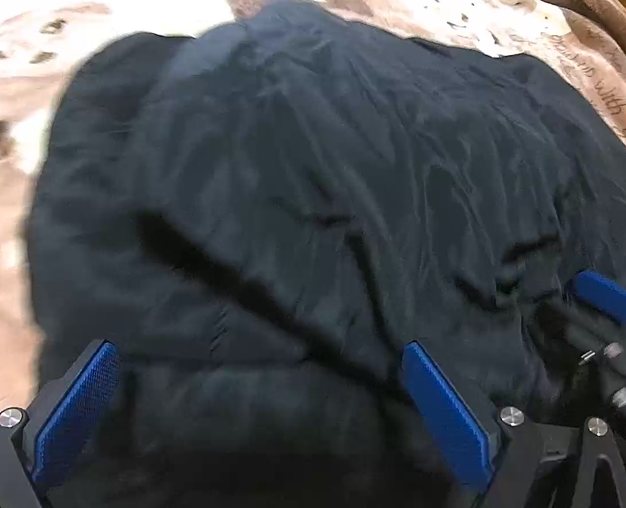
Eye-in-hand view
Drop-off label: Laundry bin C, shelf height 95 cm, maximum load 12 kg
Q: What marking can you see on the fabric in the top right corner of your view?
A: There is some dark printed lettering on the light brown fabric there.
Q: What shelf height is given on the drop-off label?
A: 95 cm
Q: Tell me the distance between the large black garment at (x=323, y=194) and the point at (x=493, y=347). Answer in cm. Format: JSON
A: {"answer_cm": 10.0}
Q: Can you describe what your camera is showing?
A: A dark, wrinkled garment or piece of cloth lies on a patterned fabric, with blue-padded gripper fingers in the foreground.
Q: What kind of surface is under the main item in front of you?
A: It is resting on a beige and brown printed fabric.
